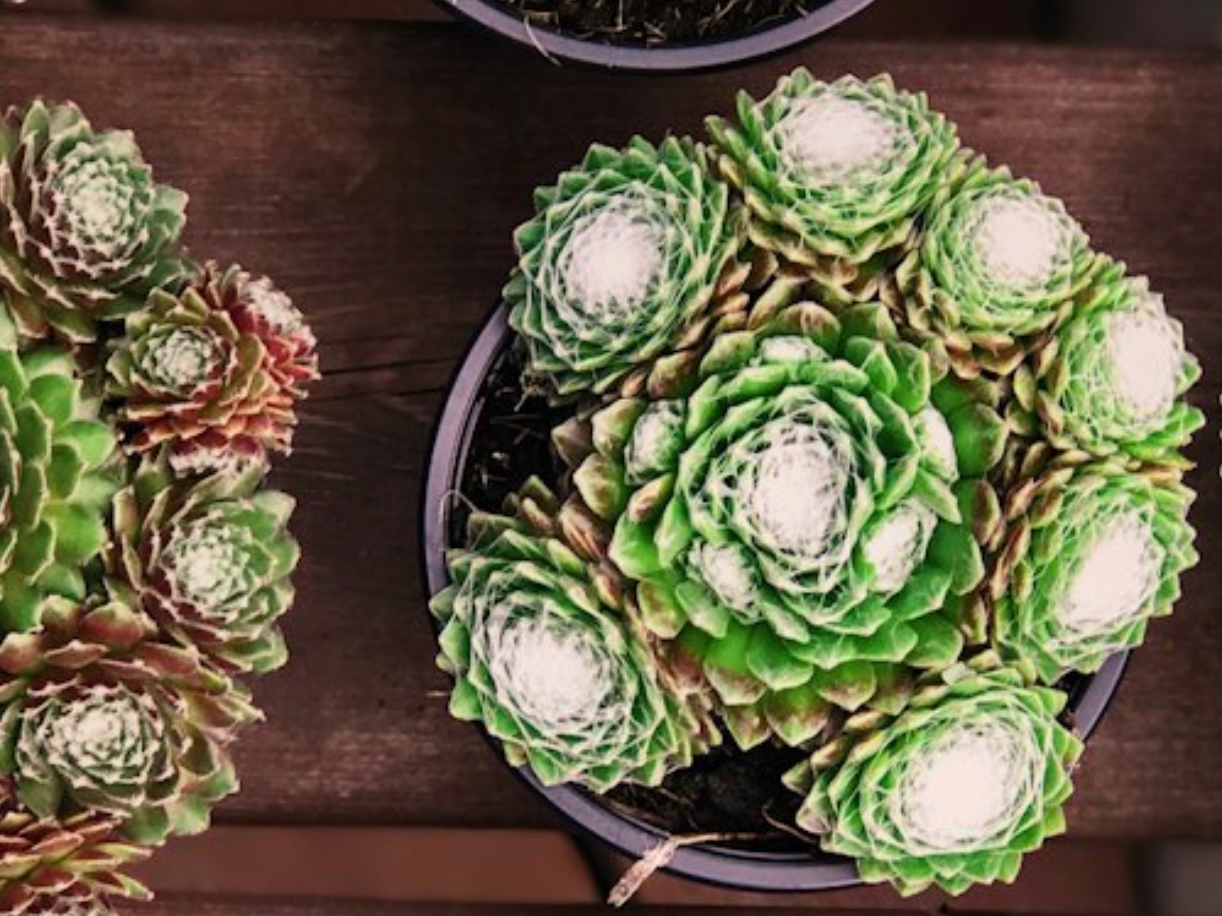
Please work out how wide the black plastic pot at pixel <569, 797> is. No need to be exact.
About 9 cm across.
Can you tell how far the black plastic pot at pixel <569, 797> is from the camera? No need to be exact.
Depth: 55 cm.
